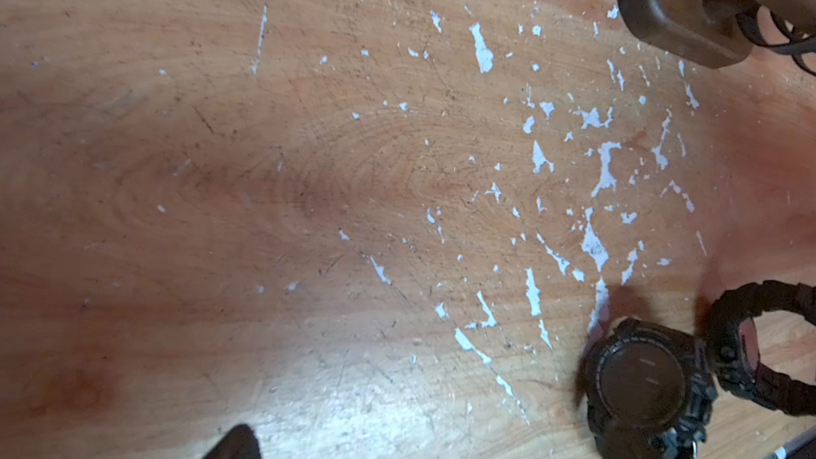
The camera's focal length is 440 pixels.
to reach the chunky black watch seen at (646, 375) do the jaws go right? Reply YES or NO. YES.
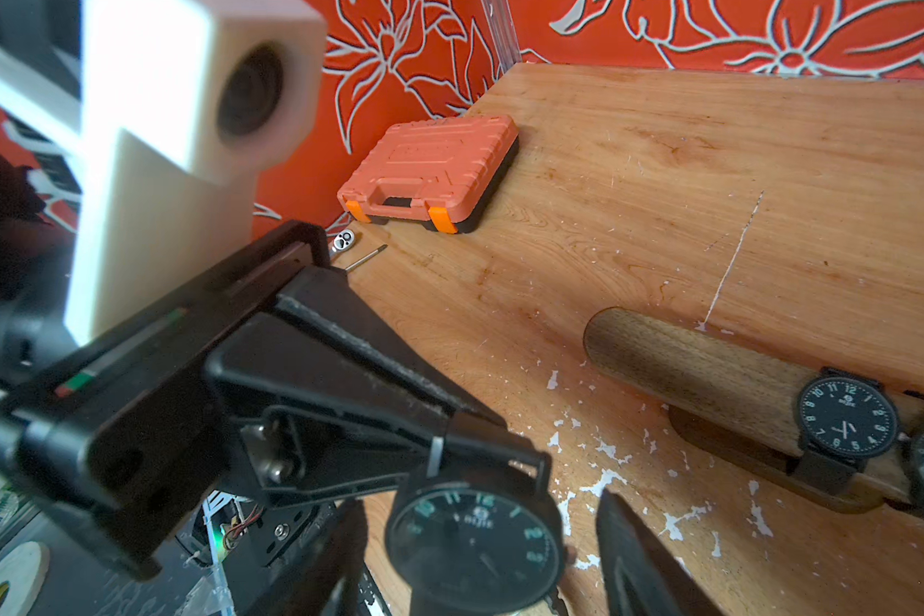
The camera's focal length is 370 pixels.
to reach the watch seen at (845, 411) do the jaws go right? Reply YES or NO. YES.
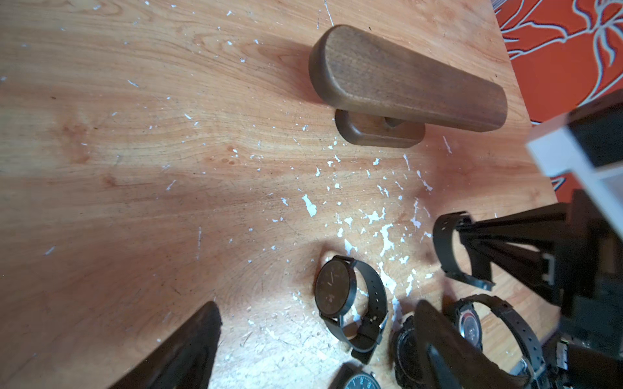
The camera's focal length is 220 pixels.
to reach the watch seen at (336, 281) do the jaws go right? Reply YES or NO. YES.
